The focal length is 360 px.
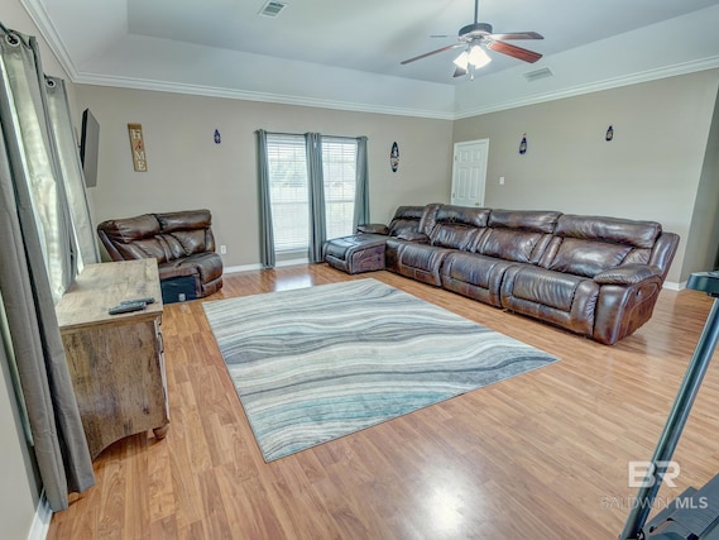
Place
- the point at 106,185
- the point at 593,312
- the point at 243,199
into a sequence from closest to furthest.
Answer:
the point at 593,312 → the point at 106,185 → the point at 243,199

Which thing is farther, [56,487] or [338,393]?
[338,393]

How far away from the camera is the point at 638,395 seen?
2448 millimetres

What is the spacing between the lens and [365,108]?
6.31 metres

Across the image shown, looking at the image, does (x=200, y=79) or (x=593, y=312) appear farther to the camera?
(x=200, y=79)

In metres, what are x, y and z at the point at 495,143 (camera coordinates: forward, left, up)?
(6.68, -2.45, 2.28)

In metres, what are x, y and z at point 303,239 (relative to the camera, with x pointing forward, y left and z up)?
(6.21, 0.97, 0.52)

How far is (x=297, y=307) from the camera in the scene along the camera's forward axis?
3959mm

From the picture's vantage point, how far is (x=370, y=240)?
558 centimetres

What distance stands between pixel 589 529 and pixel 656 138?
16.5 feet

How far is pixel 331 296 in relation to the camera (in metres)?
4.36

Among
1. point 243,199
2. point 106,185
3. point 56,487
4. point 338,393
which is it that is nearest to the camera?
point 56,487

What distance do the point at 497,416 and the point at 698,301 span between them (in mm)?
3706

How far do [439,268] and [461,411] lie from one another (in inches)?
105

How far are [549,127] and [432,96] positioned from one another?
2094mm

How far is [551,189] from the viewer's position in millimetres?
5918

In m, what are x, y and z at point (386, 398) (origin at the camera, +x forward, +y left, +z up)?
(2.34, -0.17, -0.83)

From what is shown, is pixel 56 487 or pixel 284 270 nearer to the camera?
pixel 56 487

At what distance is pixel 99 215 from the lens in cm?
453

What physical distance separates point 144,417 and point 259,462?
63 cm

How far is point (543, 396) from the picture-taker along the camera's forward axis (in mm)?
2424

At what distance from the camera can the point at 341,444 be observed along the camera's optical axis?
6.37 ft

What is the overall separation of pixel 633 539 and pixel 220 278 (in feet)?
14.3
